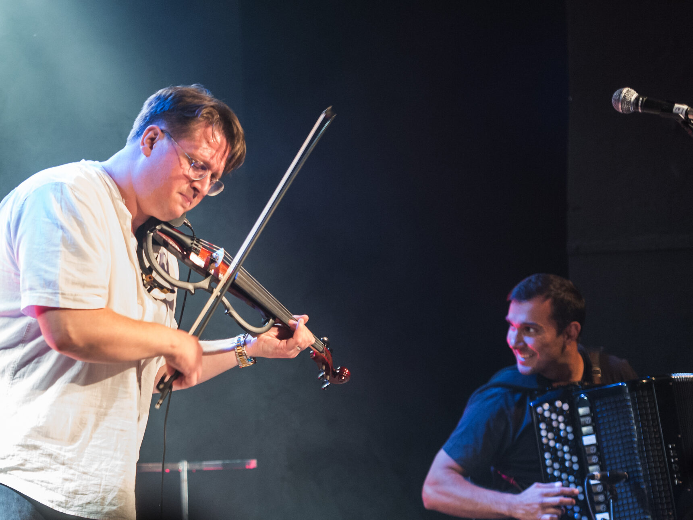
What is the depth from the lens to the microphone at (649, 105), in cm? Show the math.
Edges: (611, 99), (692, 108)
Physical size parallel to the image plane ≈ 16.3 cm
Size in the image = √((692 - 611)² + (108 - 99)²) = 81 px
Focal length ≈ 3430 px
Depth = focal length × physical size / size in the image = 3430 × 16.3 / 81 = 690.2 cm
